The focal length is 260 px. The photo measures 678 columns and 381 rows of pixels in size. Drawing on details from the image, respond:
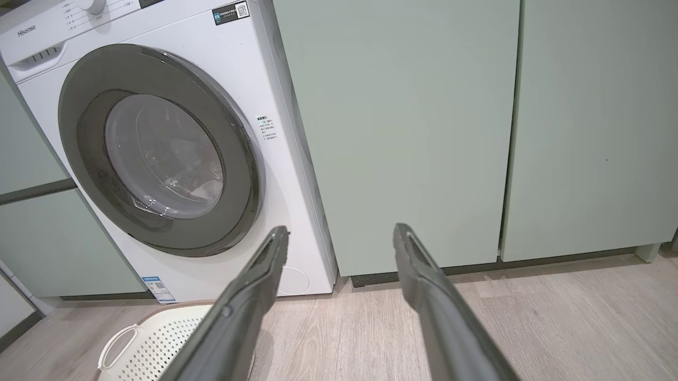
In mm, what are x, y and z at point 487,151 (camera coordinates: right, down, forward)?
(309, -80, 536)

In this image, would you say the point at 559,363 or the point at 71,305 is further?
the point at 71,305

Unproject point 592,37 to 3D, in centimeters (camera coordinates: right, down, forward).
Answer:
(45.0, -27.1, 43.3)

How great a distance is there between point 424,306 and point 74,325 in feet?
4.494

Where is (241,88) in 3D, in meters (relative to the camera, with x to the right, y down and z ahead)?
(-0.190, -0.199, 0.504)

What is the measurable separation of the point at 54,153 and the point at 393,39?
2.789 feet

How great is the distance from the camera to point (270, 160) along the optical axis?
1.866 feet

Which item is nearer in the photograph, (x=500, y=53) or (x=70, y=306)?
(x=500, y=53)

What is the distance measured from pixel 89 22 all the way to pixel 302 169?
0.506m

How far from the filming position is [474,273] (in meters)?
0.747

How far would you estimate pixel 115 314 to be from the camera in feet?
2.974

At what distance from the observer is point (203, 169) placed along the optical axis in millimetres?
621

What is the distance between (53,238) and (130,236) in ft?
1.000

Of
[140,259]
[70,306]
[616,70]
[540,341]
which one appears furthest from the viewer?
[70,306]

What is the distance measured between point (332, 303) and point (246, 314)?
73.5 cm

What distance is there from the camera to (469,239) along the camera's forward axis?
637 mm

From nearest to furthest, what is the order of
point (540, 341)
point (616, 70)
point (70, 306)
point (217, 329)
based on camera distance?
point (217, 329) → point (616, 70) → point (540, 341) → point (70, 306)

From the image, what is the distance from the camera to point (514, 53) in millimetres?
456

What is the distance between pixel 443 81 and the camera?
0.483 metres

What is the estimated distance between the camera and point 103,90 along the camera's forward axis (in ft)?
1.706

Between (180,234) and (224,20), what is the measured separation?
50.6 cm

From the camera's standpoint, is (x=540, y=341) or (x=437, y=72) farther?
(x=540, y=341)

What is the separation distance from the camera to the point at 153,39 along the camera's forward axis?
0.478 metres
